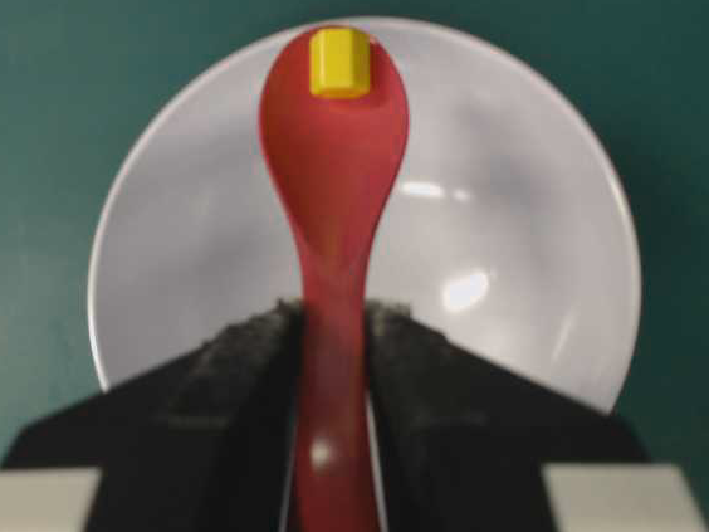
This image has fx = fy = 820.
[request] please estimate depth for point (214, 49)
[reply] 321 millimetres
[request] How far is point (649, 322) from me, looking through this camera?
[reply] 278 millimetres
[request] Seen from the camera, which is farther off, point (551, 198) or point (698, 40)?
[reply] Point (698, 40)
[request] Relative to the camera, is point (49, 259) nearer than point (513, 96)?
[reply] No
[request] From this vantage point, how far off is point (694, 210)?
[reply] 286 millimetres
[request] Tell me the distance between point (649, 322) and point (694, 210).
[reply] 43 millimetres
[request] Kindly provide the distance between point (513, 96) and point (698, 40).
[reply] 103 millimetres
